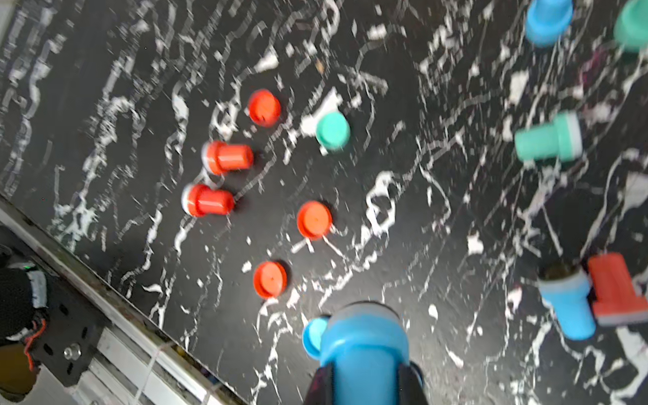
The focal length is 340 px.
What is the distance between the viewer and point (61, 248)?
41.0 centimetres

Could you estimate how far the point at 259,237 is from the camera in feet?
0.946

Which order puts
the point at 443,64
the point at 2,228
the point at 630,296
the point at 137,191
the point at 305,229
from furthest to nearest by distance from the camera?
the point at 2,228 → the point at 137,191 → the point at 305,229 → the point at 443,64 → the point at 630,296

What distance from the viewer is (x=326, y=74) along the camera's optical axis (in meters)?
0.274

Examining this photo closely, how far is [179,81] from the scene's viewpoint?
34.1cm

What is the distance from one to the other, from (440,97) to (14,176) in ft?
1.566

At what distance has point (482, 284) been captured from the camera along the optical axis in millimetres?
211

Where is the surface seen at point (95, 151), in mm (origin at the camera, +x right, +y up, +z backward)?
(-229, 50, -383)

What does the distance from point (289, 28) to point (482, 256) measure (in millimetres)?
233

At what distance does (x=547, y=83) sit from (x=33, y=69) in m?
0.540

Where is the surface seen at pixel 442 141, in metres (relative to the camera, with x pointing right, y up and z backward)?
(0.085, 0.040, -0.229)

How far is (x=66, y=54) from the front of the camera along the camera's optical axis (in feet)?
1.371

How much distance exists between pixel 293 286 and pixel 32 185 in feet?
1.107

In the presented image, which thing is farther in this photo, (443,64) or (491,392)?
(443,64)

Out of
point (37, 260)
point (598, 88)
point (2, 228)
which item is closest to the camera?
point (598, 88)

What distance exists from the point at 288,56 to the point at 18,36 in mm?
383

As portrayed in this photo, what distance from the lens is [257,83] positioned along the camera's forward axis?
0.302 m

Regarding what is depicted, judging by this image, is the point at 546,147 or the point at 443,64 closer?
the point at 546,147

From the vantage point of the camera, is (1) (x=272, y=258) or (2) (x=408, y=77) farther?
(1) (x=272, y=258)

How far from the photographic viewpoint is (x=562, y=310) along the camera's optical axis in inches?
6.87

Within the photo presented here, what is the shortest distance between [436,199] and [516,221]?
53 mm

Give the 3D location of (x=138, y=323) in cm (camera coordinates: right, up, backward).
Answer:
(-16.9, -10.4, -34.7)

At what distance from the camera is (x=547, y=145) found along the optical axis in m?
0.184
